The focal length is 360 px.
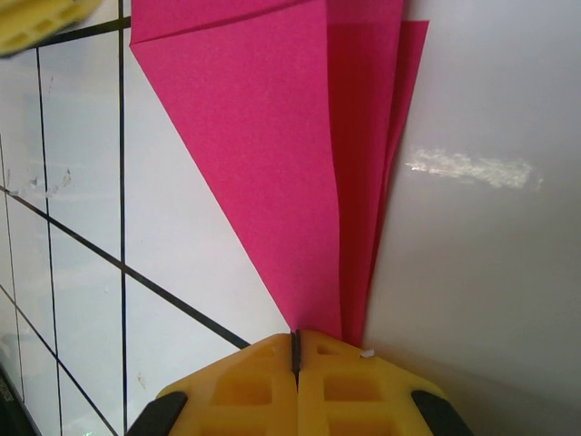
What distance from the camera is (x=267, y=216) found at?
95 millimetres

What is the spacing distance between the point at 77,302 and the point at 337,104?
0.20 m

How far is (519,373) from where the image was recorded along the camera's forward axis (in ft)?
0.21

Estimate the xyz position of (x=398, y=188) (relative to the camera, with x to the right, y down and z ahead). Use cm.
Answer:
(2.2, -0.7, 7.4)

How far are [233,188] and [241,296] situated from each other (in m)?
0.03

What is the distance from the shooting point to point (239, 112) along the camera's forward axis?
9.4 cm

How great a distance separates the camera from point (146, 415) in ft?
0.19

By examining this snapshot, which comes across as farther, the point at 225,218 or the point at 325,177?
the point at 225,218

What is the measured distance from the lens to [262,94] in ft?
0.29

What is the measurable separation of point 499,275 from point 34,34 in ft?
0.59

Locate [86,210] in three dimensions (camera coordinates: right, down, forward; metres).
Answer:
(-0.103, -0.006, 0.181)

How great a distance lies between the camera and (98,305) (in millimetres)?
186

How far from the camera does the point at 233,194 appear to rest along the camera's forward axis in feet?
0.33

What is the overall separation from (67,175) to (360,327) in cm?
18.2

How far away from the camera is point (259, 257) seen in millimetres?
100

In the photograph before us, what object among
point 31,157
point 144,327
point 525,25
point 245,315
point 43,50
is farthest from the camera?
point 31,157

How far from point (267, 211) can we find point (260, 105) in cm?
2.7

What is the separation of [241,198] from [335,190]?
31 millimetres

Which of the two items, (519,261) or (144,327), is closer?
(519,261)

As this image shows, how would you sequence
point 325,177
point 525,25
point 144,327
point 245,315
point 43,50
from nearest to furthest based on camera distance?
point 525,25 < point 325,177 < point 245,315 < point 144,327 < point 43,50

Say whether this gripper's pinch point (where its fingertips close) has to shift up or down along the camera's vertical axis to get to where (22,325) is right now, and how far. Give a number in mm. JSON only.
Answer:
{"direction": "down", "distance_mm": 54}

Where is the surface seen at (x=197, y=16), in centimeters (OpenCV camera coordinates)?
(-2.5, -5.6, 9.8)

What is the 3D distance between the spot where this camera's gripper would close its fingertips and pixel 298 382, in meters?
0.03

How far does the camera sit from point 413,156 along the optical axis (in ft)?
0.23

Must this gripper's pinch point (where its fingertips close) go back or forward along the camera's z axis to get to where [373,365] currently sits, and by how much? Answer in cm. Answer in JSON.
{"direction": "back", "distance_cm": 2.1}

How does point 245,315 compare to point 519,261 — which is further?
point 245,315

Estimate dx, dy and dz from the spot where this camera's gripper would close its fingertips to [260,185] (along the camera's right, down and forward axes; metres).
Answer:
(-0.010, -0.044, 0.001)
